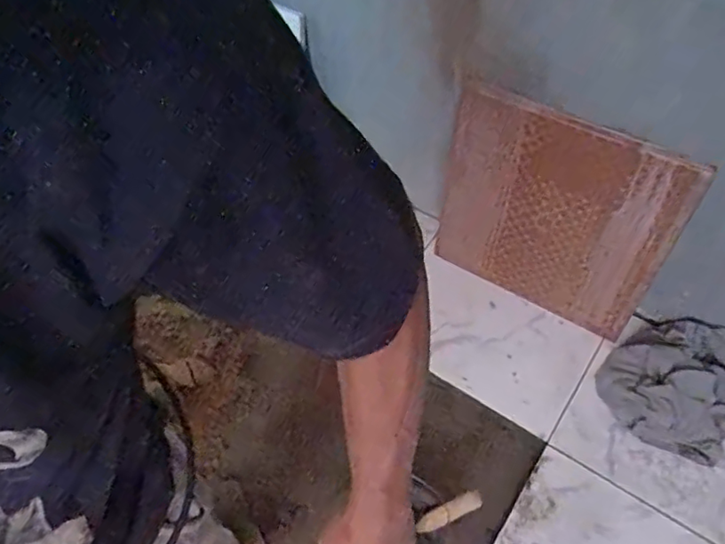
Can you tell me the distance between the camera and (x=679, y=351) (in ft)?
4.036

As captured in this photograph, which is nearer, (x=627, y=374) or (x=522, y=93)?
(x=522, y=93)

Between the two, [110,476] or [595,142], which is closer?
[110,476]

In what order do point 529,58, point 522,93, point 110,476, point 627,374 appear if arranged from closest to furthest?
point 110,476, point 529,58, point 522,93, point 627,374

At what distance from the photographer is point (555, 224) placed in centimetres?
122.2

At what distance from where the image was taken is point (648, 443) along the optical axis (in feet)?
3.866

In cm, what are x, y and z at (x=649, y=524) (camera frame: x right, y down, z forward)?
(56.5, 49.6, 111.1)

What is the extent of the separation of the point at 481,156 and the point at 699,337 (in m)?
0.627

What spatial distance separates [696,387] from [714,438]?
0.106 m

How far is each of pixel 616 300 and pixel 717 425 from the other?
1.048ft

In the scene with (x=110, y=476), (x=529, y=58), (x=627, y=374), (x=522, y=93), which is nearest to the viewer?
(x=110, y=476)

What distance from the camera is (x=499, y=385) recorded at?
1.291 meters

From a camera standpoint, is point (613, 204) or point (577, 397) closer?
point (613, 204)

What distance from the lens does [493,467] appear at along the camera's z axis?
1207 mm

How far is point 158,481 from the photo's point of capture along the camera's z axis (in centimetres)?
37.0

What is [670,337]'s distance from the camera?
1.287m

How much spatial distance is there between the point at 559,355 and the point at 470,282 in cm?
28.2

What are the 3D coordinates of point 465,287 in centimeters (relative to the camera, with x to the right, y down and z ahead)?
(25.9, 3.9, 142.6)

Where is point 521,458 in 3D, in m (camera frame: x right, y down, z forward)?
(0.340, 0.398, 1.214)

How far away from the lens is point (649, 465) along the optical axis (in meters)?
1.169

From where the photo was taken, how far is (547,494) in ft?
3.816

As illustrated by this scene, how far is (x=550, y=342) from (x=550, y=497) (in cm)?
34.4

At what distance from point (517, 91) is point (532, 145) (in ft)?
0.397
